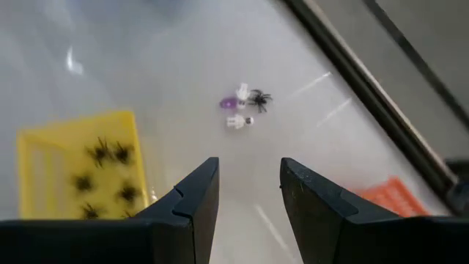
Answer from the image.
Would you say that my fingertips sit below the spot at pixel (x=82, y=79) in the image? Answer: Yes.
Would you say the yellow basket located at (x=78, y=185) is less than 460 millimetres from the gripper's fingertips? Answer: Yes.
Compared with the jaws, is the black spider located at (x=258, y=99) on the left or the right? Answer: Right.
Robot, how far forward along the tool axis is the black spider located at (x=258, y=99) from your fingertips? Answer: About 0.220 metres.
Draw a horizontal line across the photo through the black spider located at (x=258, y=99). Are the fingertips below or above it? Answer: Below.
